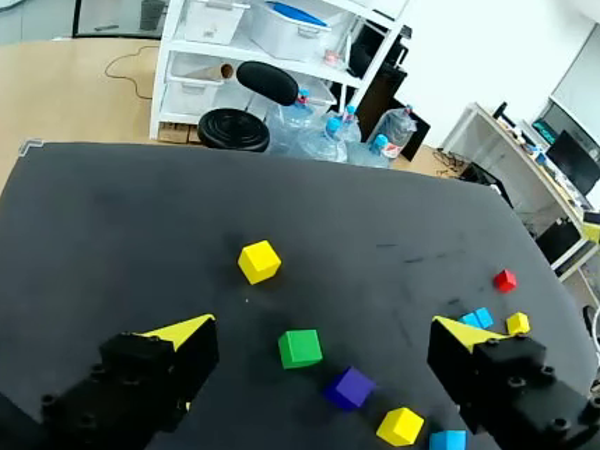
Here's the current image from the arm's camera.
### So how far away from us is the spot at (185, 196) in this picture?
Around 35 centimetres

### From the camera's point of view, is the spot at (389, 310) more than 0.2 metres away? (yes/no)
Yes

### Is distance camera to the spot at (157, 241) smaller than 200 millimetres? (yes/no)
No

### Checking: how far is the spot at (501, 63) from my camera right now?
Around 187 centimetres

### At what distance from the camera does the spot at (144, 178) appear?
Around 34 centimetres

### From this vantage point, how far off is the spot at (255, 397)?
Around 23 centimetres

